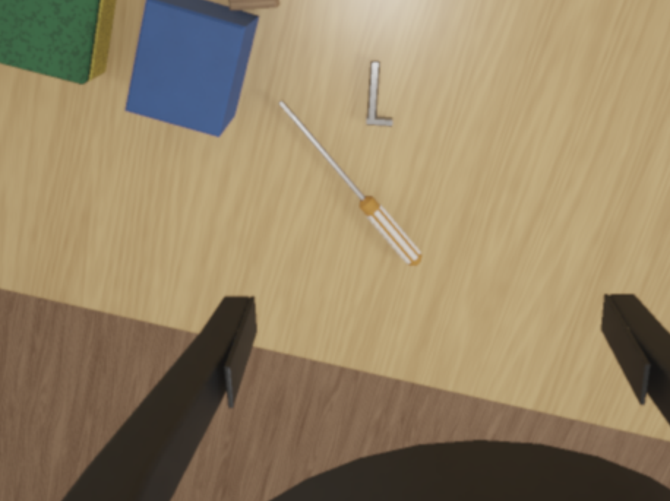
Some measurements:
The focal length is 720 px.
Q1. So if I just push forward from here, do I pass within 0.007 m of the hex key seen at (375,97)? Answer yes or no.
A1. No

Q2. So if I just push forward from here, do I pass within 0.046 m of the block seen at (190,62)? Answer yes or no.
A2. No

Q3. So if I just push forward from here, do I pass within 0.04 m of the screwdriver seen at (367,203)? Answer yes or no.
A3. No

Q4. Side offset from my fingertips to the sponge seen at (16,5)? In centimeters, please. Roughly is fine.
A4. 20 cm to the left

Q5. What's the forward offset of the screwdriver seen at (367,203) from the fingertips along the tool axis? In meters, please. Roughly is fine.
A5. 0.23 m

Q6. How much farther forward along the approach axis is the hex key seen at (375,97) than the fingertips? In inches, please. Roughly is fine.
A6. 9 in

